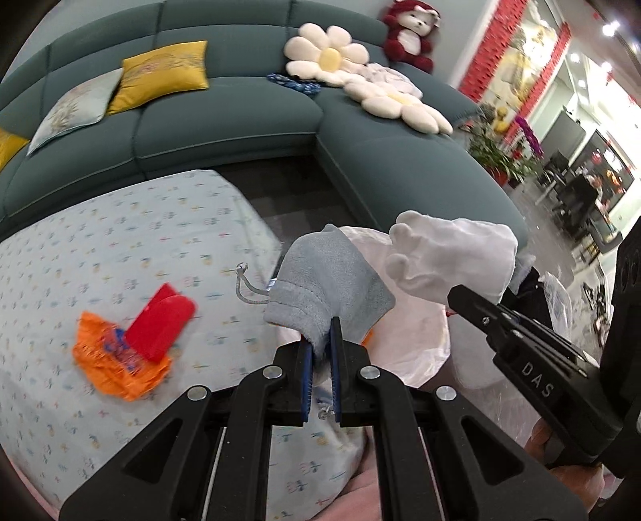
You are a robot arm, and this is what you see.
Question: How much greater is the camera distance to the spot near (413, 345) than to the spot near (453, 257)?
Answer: 22.5cm

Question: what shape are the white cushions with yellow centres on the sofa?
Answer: They're shaped like flowers with rounded petals.

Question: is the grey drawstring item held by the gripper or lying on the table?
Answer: held by the gripper

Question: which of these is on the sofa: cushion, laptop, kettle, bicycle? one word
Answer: Cushion

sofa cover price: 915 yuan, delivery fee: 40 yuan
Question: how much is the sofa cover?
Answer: The sofa cover is 915 yuan.

